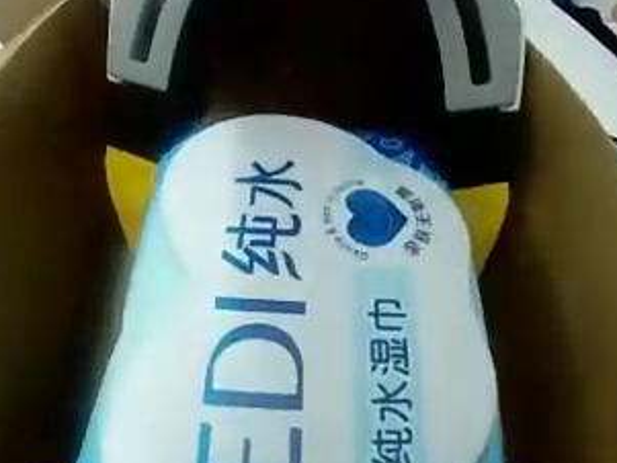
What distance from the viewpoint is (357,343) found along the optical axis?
82 mm

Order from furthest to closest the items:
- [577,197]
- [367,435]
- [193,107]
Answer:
[193,107], [577,197], [367,435]

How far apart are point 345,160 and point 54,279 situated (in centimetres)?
9.1

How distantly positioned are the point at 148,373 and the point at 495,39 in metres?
0.116

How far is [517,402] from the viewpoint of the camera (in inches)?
4.49

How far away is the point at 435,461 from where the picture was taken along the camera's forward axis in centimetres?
6.9

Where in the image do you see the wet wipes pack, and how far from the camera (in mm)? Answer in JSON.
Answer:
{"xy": [292, 373], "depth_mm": 76}

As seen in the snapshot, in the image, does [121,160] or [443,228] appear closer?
[443,228]

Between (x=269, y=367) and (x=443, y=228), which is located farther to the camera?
(x=443, y=228)

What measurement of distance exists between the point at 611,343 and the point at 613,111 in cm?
28.2

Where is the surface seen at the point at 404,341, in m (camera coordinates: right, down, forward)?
(0.019, 0.021, 0.083)

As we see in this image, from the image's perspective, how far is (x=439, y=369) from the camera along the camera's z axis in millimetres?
79

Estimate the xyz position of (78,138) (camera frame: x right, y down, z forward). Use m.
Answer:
(-0.080, -0.035, 0.135)

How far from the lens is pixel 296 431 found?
7.1 cm

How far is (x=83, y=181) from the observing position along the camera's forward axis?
137mm

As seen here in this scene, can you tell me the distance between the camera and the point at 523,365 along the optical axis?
0.114m

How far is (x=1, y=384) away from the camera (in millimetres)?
81

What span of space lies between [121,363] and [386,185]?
7.4 centimetres
